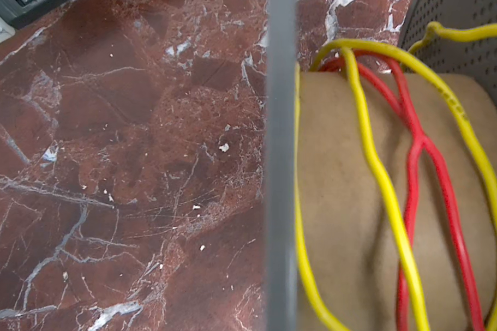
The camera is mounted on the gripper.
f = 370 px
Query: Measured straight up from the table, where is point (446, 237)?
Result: about 0.140 m
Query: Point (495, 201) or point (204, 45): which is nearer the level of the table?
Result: point (204, 45)
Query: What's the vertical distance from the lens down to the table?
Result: about 0.244 m
